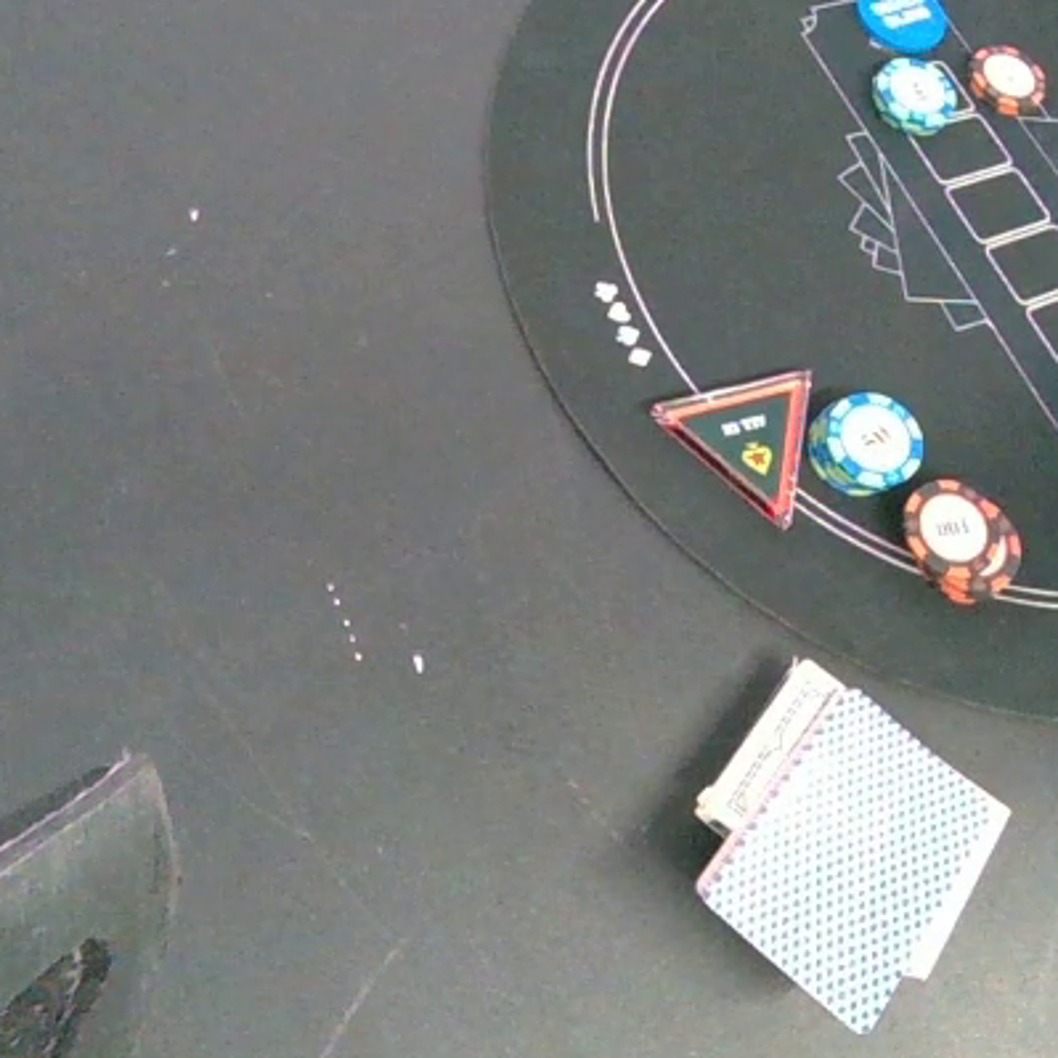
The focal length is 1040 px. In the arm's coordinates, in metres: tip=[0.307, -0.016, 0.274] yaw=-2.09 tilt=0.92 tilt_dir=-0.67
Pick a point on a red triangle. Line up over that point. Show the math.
Red triangle: pixel (746, 428)
Where the gripper would land: (494, 935)
Gap right in the picture ≈ 0.088 m
Gap up in the picture ≈ 0.187 m
Picture right, in the arm's axes = (cos(yaw), sin(yaw)) = (cos(-2.09), sin(-2.09)) = (-0.496, -0.868)
Picture up, in the arm's axes = (-sin(yaw), cos(yaw)) = (0.868, -0.496)
Move = gap right * picture right + gap up * picture up = 0.088 * (-0.496, -0.868) + 0.187 * (0.868, -0.496) = (0.119, -0.169) m
Goal = tip + move = (0.307, -0.016) + (0.119, -0.169) = (0.426, -0.185) m
Length of the move = sqrt(0.119^2 + (-0.169)^2) = 0.207 m
Lined up already (within 0.02 m)? 0.207 >= 0.02, so no
